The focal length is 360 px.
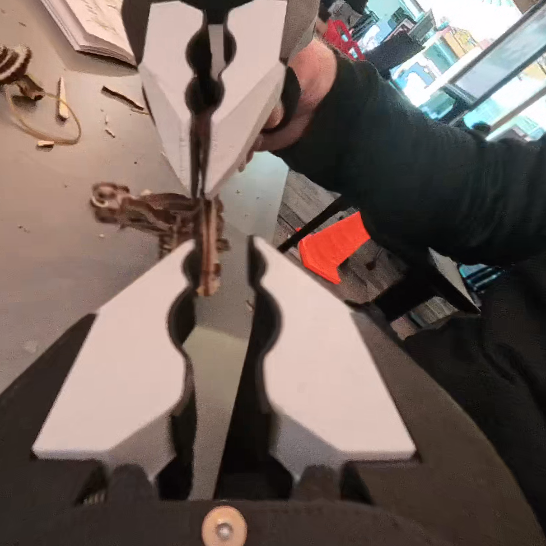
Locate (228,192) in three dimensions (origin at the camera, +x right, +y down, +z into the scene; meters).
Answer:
(-0.052, -0.086, 0.388)

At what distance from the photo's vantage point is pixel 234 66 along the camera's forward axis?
145mm

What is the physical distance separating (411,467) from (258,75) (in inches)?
5.43

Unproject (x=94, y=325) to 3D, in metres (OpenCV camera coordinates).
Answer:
(-0.045, 0.013, 0.085)

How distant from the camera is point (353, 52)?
2349 millimetres

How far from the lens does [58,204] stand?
0.705 ft

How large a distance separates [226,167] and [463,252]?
0.360m

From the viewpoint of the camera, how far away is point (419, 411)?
7.3cm

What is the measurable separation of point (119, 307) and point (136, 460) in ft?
0.135

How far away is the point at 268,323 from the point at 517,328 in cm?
28.3

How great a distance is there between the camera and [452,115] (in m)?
0.901

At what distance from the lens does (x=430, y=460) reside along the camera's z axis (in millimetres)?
65

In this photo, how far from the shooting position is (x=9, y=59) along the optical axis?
21.9cm

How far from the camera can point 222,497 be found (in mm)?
196

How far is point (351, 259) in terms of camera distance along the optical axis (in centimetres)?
261.7

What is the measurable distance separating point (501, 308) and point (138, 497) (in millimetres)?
346

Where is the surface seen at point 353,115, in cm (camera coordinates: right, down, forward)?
(6.2, -12.9, 31.3)
